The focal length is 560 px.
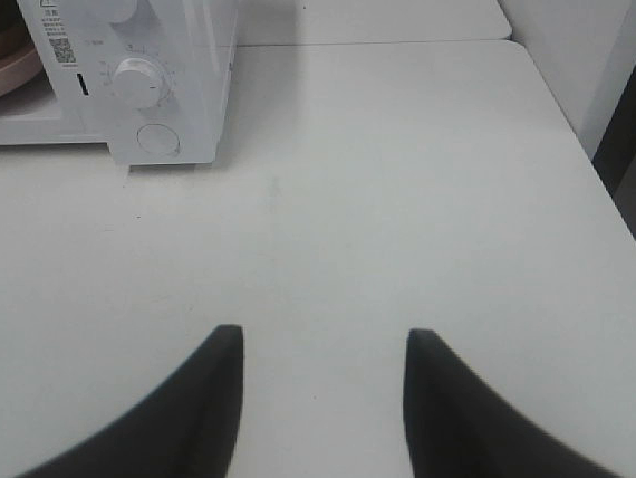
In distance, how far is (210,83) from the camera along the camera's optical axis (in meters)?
0.49

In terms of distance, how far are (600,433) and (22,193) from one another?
0.51 metres

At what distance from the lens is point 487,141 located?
21.74 inches

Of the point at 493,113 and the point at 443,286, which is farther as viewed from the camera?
the point at 493,113

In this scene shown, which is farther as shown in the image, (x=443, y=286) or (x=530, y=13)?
(x=530, y=13)

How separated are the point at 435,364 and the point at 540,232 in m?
0.41

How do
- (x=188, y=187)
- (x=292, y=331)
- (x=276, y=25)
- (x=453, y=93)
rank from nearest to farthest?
1. (x=292, y=331)
2. (x=188, y=187)
3. (x=453, y=93)
4. (x=276, y=25)

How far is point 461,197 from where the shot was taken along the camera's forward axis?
1.646 feet

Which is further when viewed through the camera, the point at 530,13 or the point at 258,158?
the point at 530,13

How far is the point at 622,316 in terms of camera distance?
1.365 ft

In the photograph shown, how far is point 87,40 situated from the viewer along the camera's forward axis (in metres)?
0.42

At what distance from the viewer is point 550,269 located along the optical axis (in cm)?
44.6

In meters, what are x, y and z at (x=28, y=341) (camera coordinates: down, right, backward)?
(0.074, -0.211, -0.418)

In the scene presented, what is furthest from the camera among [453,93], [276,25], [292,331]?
[276,25]

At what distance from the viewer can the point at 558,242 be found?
464 mm

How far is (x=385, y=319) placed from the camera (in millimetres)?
419

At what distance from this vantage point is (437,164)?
0.53 meters

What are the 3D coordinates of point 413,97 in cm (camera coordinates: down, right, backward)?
(-15.4, 10.4, -60.3)

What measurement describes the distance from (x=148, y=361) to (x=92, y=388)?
1.56 inches

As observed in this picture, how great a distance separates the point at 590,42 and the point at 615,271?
0.745ft

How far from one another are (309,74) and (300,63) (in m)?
0.03

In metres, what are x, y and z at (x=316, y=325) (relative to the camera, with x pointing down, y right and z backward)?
(0.064, -0.001, -0.418)

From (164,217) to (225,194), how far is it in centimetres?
5.7
